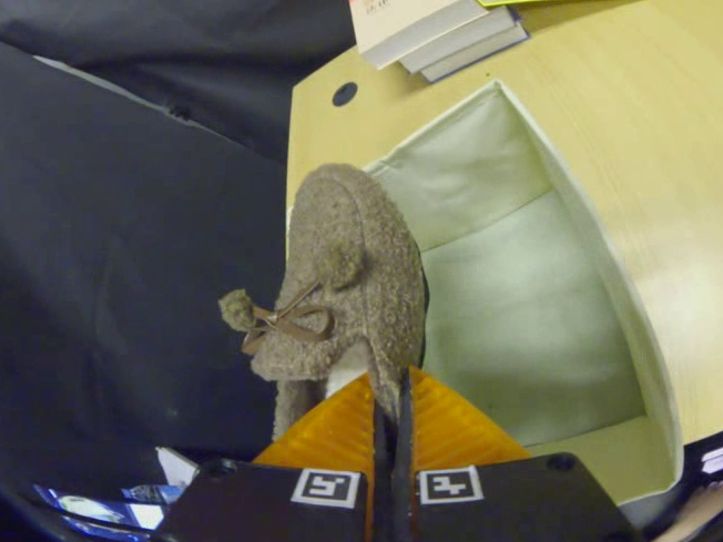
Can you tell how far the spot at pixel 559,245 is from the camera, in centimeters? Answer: I'd say 28.4 centimeters.
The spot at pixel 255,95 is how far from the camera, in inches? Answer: It's about 28.9 inches away.
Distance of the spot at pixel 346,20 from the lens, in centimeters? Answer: That's 55.2 centimeters.
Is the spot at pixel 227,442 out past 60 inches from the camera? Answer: No.
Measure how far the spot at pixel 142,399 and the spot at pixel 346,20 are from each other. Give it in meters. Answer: They're about 1.031 meters apart.
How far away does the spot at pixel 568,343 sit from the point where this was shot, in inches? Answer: I'd say 10.4 inches.
